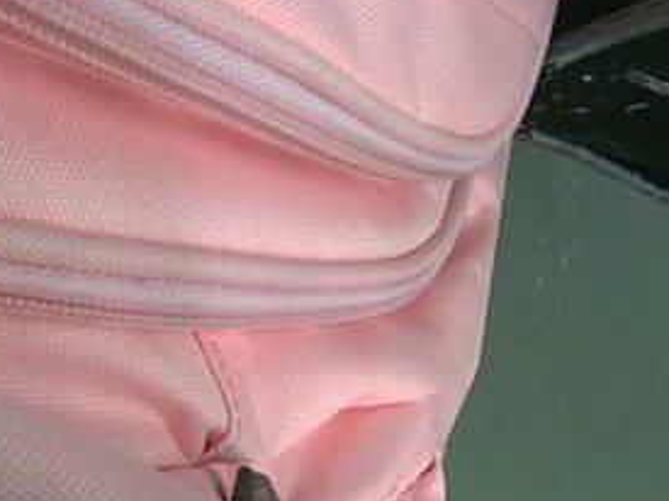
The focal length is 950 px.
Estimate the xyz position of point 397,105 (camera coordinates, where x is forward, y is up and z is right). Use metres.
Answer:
(0.159, 0.023, 0.010)

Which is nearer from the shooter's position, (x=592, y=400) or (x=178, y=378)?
(x=178, y=378)

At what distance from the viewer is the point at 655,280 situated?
1.356ft

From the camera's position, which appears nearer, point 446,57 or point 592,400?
point 446,57

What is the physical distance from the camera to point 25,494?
8.8cm

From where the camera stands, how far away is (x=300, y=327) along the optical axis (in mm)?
157

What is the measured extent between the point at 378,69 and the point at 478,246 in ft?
0.227

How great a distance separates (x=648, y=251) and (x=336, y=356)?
280mm

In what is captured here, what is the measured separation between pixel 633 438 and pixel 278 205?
0.279m

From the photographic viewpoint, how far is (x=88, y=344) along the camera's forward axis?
12.2 cm

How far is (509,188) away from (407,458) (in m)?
0.189

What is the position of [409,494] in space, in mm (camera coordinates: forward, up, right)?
(174, -45, 14)

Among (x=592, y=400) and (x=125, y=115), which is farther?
(x=592, y=400)

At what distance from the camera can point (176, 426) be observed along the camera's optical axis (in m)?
0.128

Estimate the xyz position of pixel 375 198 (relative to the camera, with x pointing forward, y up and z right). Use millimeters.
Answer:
(169, 9, 7)

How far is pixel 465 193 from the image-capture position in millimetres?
200

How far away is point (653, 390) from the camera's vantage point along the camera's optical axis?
0.400m

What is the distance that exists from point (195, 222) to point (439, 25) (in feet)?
0.204

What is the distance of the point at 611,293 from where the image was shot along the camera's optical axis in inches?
15.19

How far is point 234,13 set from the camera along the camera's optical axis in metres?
0.128

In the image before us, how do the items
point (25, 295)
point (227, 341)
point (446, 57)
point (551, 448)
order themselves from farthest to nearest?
point (551, 448) > point (446, 57) > point (227, 341) > point (25, 295)

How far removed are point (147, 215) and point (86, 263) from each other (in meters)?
0.012

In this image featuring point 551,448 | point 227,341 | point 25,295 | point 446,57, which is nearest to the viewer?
point 25,295
